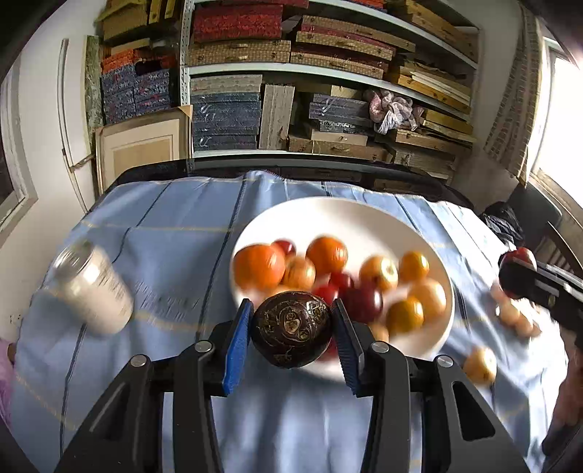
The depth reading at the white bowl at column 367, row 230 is 316 mm.
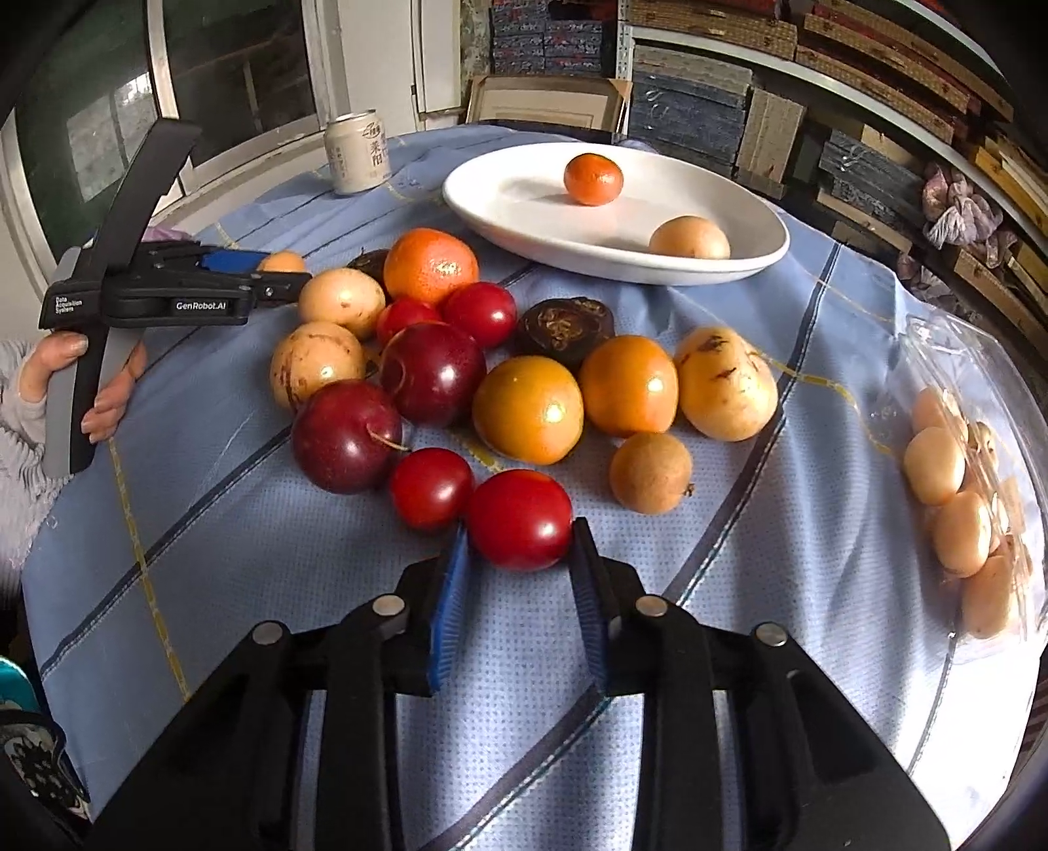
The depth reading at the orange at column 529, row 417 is 127 mm.
